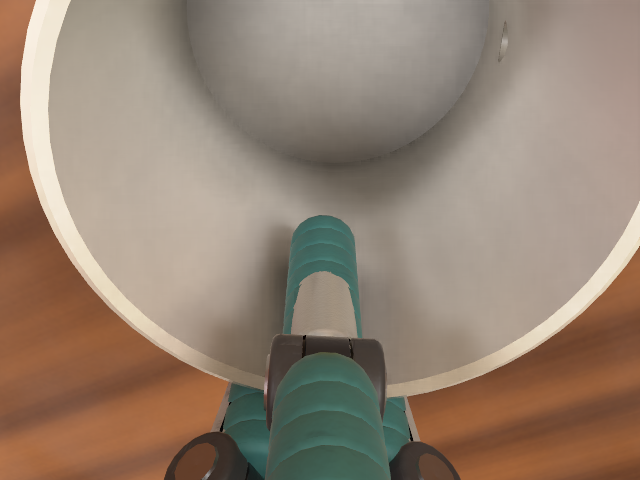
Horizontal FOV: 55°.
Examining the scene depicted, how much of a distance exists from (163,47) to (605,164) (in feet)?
0.32

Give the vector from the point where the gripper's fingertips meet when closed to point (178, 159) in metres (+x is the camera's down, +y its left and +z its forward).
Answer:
(-0.032, 0.031, 0.004)

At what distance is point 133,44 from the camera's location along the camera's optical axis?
4.52 inches

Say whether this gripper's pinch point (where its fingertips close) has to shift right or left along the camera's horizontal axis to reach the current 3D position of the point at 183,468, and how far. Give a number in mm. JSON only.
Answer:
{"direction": "left", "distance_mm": 22}

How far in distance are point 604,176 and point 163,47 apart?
9.6 centimetres

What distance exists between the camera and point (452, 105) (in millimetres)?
172

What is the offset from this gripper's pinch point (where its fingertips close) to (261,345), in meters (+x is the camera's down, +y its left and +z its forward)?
(0.005, 0.011, -0.018)

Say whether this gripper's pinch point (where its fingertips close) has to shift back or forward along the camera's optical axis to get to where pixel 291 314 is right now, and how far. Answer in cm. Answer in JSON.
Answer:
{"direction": "back", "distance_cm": 2.6}

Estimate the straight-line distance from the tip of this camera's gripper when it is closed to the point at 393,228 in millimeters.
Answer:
30

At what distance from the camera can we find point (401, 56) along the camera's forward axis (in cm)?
16.5

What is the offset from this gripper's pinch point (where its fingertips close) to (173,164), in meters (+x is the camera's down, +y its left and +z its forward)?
(-0.031, 0.031, 0.001)

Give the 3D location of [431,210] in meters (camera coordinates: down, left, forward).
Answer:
(-0.007, -0.027, 0.145)

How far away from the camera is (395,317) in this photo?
12.1 cm

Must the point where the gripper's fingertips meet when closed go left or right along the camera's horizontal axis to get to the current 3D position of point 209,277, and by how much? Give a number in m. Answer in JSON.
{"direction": "left", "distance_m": 0.021}

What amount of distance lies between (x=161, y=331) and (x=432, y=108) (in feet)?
0.35

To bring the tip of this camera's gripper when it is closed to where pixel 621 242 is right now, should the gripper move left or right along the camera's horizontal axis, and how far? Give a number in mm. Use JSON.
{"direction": "right", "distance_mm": 45}

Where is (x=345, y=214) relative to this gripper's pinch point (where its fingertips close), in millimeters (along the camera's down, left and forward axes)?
(-21, -7, 26)

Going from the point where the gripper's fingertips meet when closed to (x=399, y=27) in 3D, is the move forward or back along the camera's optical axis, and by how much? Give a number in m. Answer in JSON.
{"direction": "forward", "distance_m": 0.030}

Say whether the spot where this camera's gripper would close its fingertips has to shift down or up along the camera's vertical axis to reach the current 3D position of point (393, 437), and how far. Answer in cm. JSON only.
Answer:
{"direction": "down", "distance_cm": 1.9}

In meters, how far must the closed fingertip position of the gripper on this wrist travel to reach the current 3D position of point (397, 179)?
0.05
